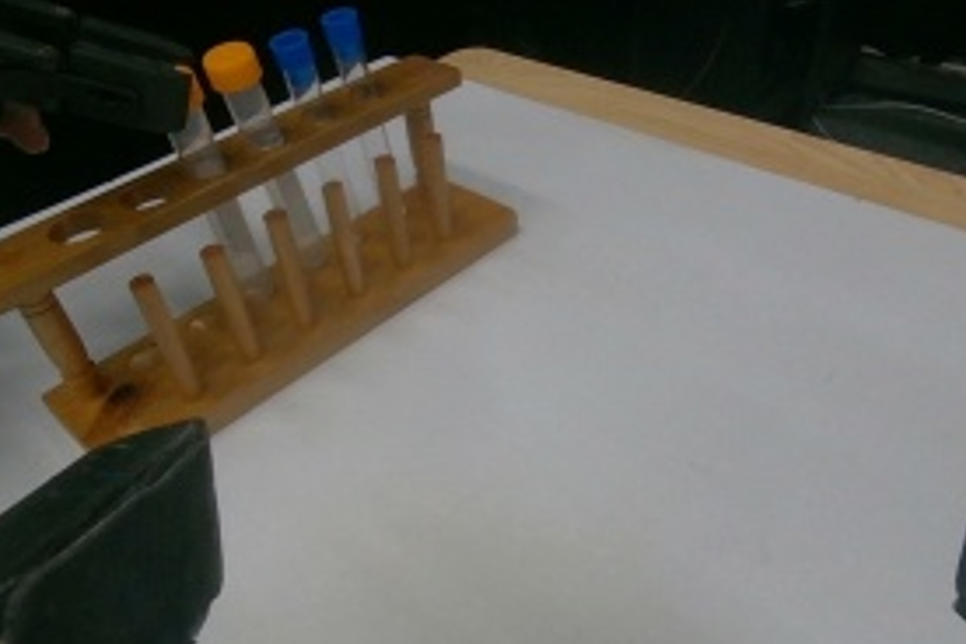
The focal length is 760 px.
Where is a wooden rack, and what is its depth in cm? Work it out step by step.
Pixel: (218, 355)
Edge pixels: (55, 359), (445, 178)
Apparent size = sqrt((445 - 55)**2 + (359 - 178)**2) = 430 px
Actual size ~ 19.8 cm
Depth = focal length * actual size / apparent size = 760 * 19.8 / 430 = 35.0 cm
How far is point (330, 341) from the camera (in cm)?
35.4
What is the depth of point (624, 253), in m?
0.40
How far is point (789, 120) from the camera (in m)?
1.71
